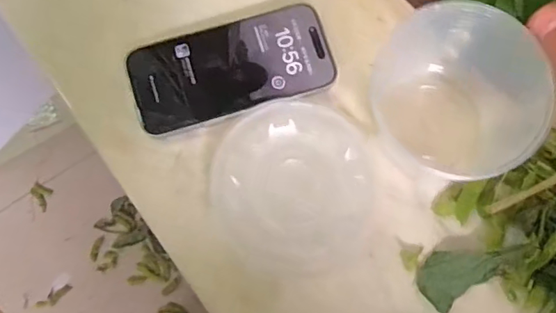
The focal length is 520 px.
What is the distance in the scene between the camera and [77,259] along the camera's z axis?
1.152m

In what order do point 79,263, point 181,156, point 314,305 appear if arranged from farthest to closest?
point 79,263
point 181,156
point 314,305

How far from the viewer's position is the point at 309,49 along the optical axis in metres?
0.389

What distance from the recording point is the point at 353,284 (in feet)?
1.167

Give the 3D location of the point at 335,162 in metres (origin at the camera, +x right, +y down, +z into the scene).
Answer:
(0.040, 0.004, 0.368)

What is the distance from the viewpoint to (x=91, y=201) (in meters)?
1.174

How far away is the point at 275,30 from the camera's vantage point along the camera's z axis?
0.394 meters

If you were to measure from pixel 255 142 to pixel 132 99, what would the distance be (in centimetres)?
9.5

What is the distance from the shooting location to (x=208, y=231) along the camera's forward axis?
0.366 m

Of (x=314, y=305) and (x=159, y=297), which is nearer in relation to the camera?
(x=314, y=305)

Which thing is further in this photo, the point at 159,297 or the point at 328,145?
the point at 159,297

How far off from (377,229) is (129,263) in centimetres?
90.9

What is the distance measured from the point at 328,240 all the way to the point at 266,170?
0.211 ft

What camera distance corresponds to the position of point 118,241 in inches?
45.88

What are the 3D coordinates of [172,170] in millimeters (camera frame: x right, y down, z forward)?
(-76, 10, 384)

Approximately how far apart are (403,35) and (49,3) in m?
0.275

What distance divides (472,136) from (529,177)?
0.050 metres

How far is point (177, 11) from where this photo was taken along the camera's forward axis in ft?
1.338

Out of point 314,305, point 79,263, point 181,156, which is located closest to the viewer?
point 314,305

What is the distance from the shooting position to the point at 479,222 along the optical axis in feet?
1.212

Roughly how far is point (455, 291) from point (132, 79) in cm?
27.3

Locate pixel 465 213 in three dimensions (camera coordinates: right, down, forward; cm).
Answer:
(13.6, 4.1, 37.2)
